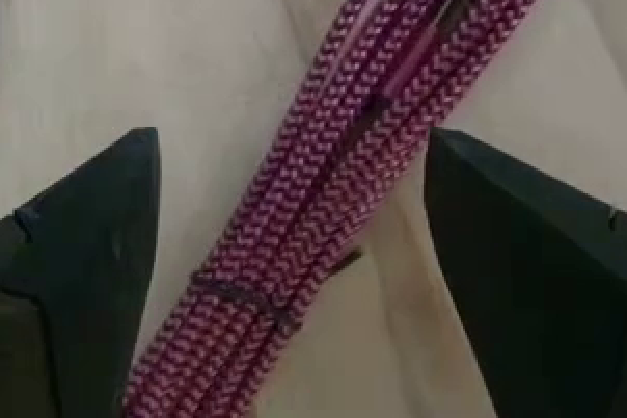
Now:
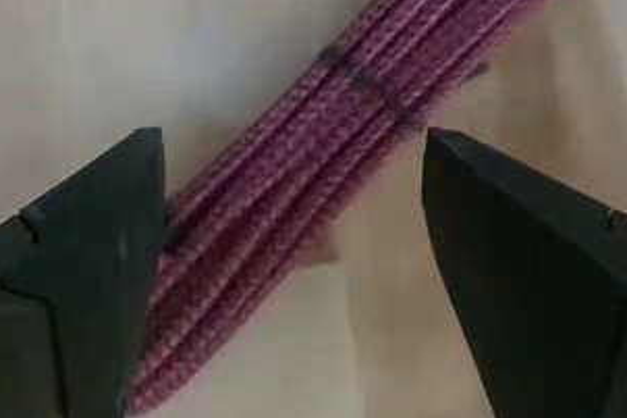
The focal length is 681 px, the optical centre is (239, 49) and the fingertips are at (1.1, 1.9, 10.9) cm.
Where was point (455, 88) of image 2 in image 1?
[323, 281]
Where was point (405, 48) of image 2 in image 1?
[269, 251]
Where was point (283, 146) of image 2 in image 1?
[180, 357]
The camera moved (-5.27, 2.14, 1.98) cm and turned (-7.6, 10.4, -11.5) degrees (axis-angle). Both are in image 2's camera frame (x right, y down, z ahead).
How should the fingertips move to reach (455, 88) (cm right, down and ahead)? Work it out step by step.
In image 1: (323, 281)
Lens distortion: small
With the camera's turn undone = (323, 281) rotated by (7.6, -10.4, 11.5) degrees = (161, 184)
Disparity in x = 161 - 455 = -294 px
Pixels from centre = 161 - 239 = -78 px
Depth = (focal length · move right - pixels from centre · move ahead) / disparity = (681 · (-5.27) - (-78) · 1.98) / (-294) = (-3588.87 - (-154.44)) / (-294) = -3434.43 / (-294) = 11.7 cm
Right of the camera = (x - centre x) · depth / focal length = (455 - 239) · 11.7 / 681 = 3.7 cm
Down from the camera = (y - centre y) · depth / focal length = (88 - 49) · 11.7 / 681 = 0.7 cm
Offset = (right, down, depth) - fingertips = (3.7, 0.7, 11.7) - (1.1, 1.9, 10.9) = (2.6, -1.2, 0.8) cm
Would closing now pinch that exact spot? maybe
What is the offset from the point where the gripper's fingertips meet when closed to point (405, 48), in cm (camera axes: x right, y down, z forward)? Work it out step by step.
In image 1: (269, 251)
Lens distortion: small
With the camera's turn undone = (269, 251) rotated by (7.6, -10.4, 11.5) degrees = (115, 148)
Disparity in x = 115 - 405 = -290 px
Pixels from centre = 115 - 239 = -124 px
Depth = (focal length · move right - pixels from centre · move ahead) / disparity = (681 · (-5.27) - (-124) · 1.98) / (-290) = (-3588.87 - (-245.52)) / (-290) = -3343.35 / (-290) = 11.5 cm
Right of the camera = (x - centre x) · depth / focal length = (405 - 239) · 11.5 / 681 = 2.8 cm
Down from the camera = (y - centre y) · depth / focal length = (48 - 49) · 11.5 / 681 = 0.0 cm
Offset = (right, down, depth) - fingertips = (2.8, 0.0, 11.5) - (1.1, 1.9, 10.9) = (1.7, -1.9, 0.6) cm
Would closing now pinch that exact spot? maybe
